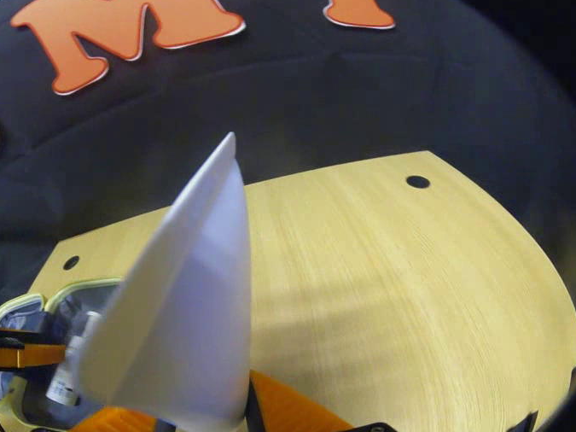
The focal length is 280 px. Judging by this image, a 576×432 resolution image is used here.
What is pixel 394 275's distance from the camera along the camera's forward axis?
15.67 inches

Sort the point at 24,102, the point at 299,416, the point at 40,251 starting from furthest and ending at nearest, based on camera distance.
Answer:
1. the point at 40,251
2. the point at 24,102
3. the point at 299,416

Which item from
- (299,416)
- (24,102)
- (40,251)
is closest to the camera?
(299,416)

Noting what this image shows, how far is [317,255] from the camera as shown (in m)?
0.454

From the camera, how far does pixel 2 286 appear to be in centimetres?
45.9

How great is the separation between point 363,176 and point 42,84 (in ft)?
2.333

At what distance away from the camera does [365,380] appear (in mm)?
266

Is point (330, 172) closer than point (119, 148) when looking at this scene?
No

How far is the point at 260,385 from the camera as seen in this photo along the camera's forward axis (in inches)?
4.33

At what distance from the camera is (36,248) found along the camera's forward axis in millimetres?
536

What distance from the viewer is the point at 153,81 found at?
1.274 ft

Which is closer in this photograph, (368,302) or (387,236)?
(368,302)

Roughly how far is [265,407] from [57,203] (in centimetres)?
67.5

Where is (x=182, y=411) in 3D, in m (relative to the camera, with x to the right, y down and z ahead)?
(-0.031, 0.075, 0.065)

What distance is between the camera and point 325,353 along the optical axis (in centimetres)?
30.7

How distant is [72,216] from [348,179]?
2.257ft

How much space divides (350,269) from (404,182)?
1.053 ft

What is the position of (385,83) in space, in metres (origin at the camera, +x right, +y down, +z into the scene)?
(0.239, -0.330, 0.512)

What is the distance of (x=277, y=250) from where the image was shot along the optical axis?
474mm

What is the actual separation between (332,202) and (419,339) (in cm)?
35.1

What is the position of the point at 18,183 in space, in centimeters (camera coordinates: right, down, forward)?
(-59.0, -11.9, 39.4)

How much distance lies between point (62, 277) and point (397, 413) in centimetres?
73.3
